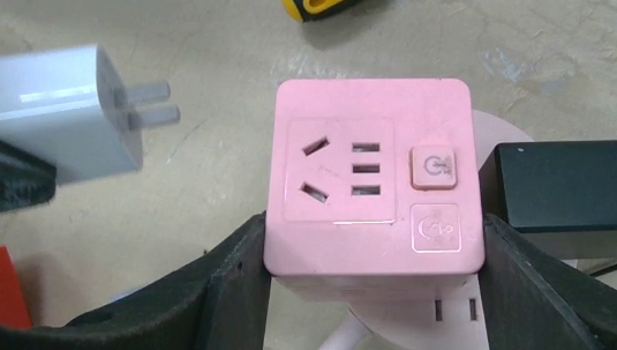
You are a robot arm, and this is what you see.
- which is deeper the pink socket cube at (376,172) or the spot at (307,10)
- The spot at (307,10)
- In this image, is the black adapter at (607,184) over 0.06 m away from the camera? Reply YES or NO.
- YES
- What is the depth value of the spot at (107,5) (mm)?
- 314 mm
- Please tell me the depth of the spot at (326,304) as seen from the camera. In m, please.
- 0.235 m
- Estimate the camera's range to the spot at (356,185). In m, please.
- 0.138 m
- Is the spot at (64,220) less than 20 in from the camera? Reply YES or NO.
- YES
